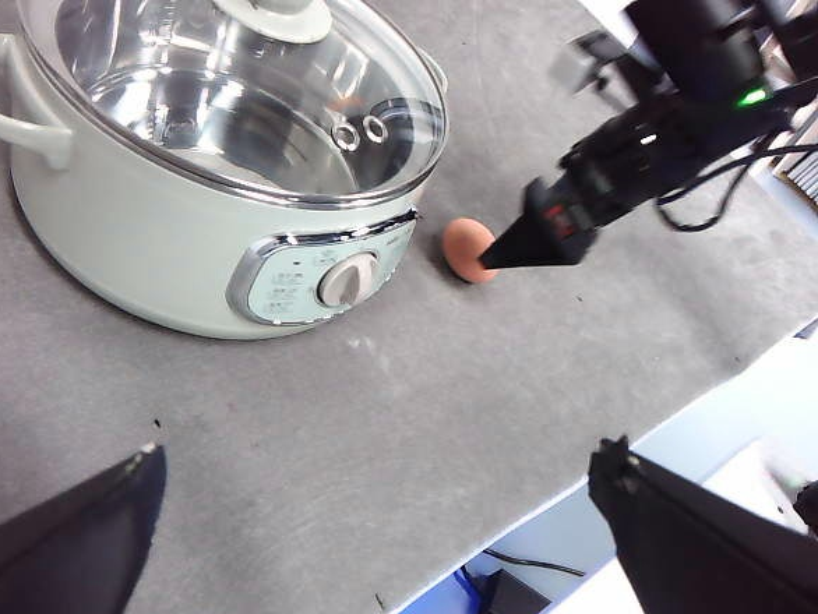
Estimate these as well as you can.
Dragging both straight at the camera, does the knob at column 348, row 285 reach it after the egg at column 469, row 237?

no

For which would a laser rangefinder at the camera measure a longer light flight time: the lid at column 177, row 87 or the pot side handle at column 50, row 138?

the lid

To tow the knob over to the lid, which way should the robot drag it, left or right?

left

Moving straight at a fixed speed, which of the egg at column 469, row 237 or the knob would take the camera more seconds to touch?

the egg

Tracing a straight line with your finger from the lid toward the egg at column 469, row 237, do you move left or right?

right

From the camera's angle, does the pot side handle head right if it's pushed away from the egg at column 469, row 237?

no

